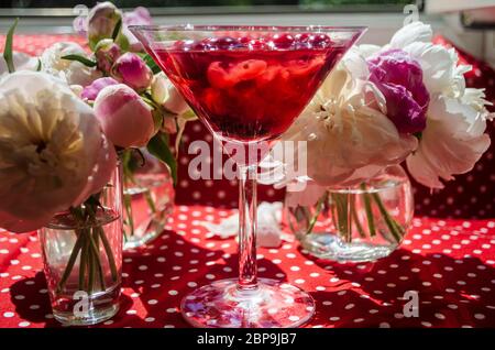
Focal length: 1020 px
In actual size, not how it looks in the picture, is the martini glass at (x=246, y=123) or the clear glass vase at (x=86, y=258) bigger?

the martini glass

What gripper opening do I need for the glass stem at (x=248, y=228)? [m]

around 0.010 m

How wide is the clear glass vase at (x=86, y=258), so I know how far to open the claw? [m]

around 0.045 m

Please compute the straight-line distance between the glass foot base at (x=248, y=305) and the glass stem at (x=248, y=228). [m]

around 0.044 m

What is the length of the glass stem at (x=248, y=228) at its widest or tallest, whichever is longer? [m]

around 0.072 m

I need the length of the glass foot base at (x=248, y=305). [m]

around 0.076 m

